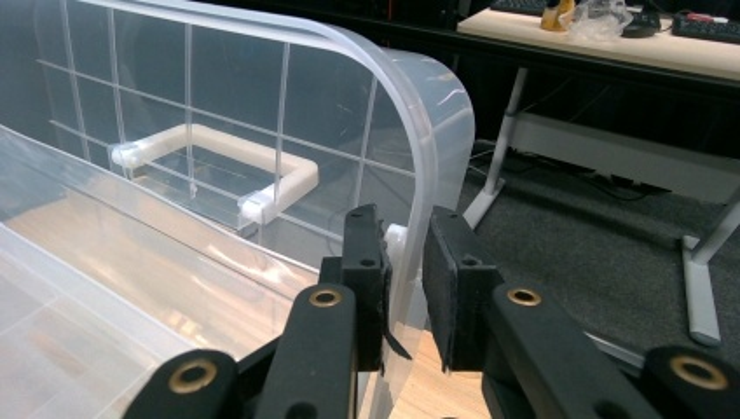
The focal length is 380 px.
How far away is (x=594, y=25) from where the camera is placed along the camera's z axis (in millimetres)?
878

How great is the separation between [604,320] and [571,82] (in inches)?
35.29

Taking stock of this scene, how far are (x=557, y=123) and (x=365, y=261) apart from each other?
1506 mm

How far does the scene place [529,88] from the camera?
1.444 meters

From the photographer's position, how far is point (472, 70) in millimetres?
1769

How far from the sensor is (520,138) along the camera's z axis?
1469 millimetres

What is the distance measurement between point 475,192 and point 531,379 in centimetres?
166.8

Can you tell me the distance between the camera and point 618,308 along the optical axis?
1.195 metres

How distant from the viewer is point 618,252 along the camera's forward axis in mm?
1394

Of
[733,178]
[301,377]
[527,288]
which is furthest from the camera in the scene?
[733,178]

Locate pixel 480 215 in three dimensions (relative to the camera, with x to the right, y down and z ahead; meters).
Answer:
(0.445, 0.025, 1.515)

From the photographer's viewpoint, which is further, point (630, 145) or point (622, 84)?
point (630, 145)

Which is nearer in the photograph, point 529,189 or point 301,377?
point 301,377

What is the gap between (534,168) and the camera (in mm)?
1826

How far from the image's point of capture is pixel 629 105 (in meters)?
1.427

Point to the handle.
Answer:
[217,161]

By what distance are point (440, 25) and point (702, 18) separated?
72.3 centimetres

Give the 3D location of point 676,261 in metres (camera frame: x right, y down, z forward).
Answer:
(1.112, 0.187, 1.363)

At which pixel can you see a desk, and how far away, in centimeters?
(611,44), 85.7 centimeters
